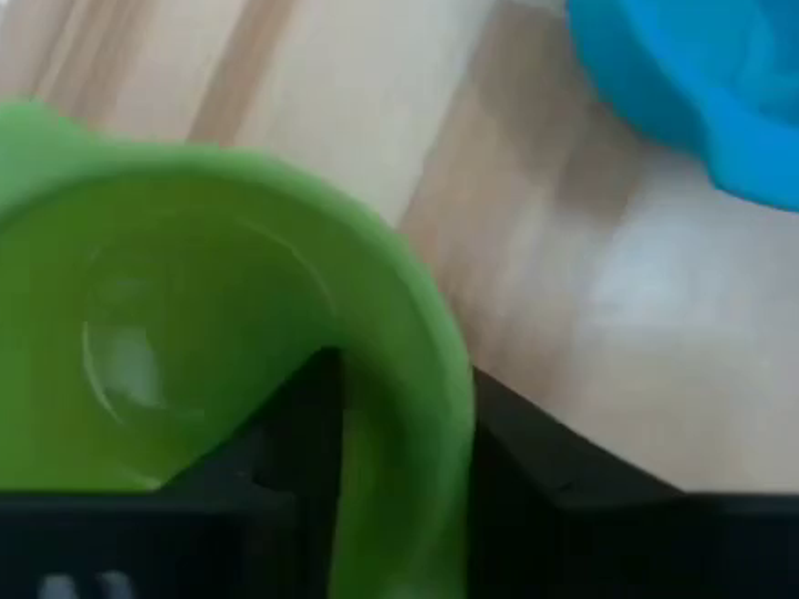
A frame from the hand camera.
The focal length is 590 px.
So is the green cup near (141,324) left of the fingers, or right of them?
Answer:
left
